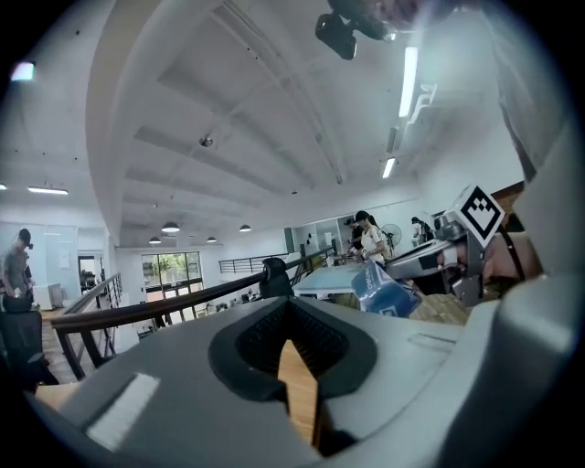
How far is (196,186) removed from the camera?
13.514 feet

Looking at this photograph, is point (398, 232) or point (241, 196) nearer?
point (398, 232)

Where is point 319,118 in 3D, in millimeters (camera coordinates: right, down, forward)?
(535, -2188, 2153)

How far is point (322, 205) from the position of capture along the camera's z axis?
18.891 ft

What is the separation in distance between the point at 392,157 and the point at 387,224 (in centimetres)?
268.8

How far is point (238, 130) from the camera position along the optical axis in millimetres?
2278

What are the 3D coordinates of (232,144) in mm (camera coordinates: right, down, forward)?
(-1396, -2109, 2818)

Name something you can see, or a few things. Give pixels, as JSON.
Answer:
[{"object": "tape", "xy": [384, 292]}]

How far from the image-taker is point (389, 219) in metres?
4.639

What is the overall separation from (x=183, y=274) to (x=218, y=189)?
5.147 m

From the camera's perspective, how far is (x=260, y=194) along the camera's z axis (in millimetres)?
5859

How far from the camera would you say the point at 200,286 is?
22.230 feet

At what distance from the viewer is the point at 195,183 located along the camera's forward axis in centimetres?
390.0

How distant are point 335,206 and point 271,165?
3.062 metres

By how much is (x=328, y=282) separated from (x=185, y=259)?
789.4 cm

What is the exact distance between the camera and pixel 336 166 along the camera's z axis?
3961 millimetres

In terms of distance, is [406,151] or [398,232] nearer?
[406,151]

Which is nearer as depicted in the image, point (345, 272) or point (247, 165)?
point (345, 272)
